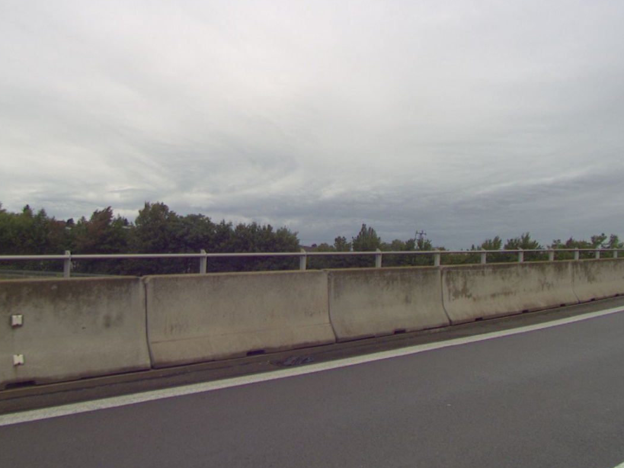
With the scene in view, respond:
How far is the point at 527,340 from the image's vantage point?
949 centimetres

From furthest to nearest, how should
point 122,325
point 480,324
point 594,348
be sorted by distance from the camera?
point 480,324 → point 594,348 → point 122,325

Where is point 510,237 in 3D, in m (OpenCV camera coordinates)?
(25.05, 0.39, 80.62)

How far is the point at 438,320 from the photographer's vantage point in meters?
10.4

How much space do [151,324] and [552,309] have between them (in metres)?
10.1

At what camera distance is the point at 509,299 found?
41.3 feet

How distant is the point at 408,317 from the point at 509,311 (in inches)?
134

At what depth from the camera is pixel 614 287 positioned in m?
17.2

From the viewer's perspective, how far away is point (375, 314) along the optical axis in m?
9.36

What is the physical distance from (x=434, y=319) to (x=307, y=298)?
2.97 metres

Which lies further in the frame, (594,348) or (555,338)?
(555,338)

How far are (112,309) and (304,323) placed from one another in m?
2.89

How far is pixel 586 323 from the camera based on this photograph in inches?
470

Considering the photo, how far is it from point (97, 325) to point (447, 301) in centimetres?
670

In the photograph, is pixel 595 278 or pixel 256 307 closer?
pixel 256 307

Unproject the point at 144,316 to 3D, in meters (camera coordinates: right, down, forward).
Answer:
(-1.92, 0.91, 6.54)

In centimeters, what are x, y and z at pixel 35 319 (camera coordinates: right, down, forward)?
(-281, 84, 566)

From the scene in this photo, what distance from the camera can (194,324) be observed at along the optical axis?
698 cm

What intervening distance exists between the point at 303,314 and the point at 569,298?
28.7 feet

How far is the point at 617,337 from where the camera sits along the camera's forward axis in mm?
10081

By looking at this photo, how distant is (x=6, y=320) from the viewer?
5459mm

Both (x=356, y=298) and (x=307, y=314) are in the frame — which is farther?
(x=356, y=298)

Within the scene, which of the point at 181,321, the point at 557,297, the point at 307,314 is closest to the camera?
the point at 181,321
